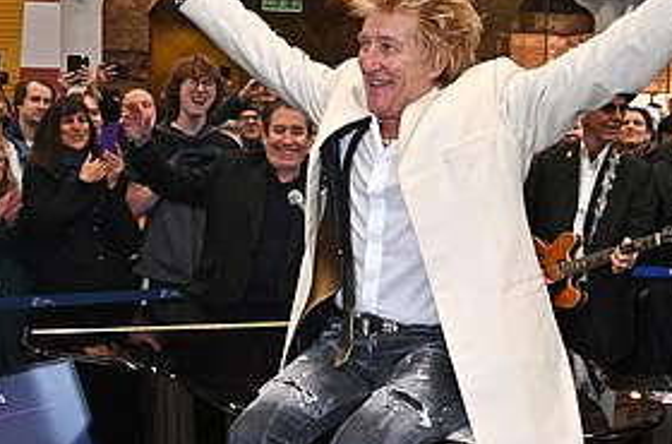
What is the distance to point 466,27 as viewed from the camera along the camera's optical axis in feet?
8.96

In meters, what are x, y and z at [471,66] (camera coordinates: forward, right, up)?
(2.77, 0.29, 0.33)

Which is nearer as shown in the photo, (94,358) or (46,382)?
(46,382)

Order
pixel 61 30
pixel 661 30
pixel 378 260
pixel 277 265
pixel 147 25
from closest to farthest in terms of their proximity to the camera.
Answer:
pixel 661 30
pixel 378 260
pixel 277 265
pixel 61 30
pixel 147 25

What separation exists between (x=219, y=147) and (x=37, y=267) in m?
0.96

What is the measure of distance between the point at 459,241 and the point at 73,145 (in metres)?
3.04

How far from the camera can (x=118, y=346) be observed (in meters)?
3.81

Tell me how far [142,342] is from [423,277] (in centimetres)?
142

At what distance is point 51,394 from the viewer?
120 inches

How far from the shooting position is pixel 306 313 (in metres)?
2.86

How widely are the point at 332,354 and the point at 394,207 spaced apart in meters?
0.36

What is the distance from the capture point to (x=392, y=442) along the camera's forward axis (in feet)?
8.11

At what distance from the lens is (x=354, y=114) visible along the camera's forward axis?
273 cm

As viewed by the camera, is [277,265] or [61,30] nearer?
[277,265]

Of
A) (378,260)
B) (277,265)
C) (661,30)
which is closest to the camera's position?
(661,30)

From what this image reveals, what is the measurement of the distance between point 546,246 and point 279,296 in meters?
1.04

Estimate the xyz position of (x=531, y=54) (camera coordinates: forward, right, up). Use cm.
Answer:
(1492, 226, 193)

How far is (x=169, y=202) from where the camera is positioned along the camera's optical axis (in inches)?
207

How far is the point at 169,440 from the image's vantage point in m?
3.30

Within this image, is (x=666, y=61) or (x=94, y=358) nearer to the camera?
(x=666, y=61)

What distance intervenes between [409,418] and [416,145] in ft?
1.78

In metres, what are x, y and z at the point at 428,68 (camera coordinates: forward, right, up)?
(2.69, 0.19, 0.32)

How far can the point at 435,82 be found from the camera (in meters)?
2.73
